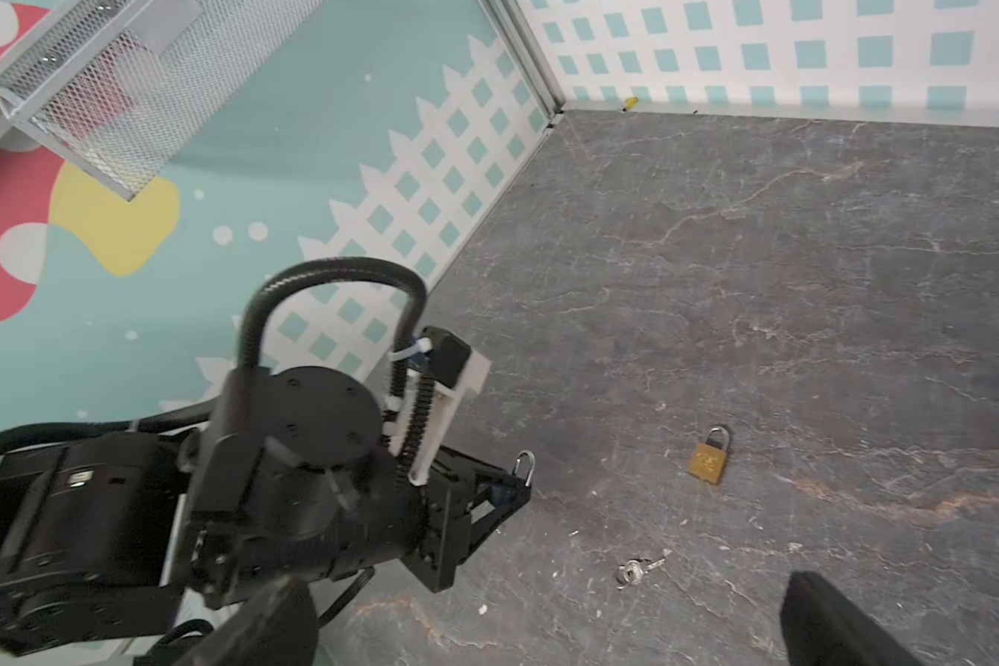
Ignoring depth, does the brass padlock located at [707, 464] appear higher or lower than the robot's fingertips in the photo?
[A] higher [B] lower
[A] higher

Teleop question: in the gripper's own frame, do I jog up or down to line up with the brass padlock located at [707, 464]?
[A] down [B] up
[A] down

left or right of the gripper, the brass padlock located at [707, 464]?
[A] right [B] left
[A] right

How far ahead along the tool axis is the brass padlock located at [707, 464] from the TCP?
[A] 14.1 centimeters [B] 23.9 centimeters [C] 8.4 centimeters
[B] 23.9 centimeters

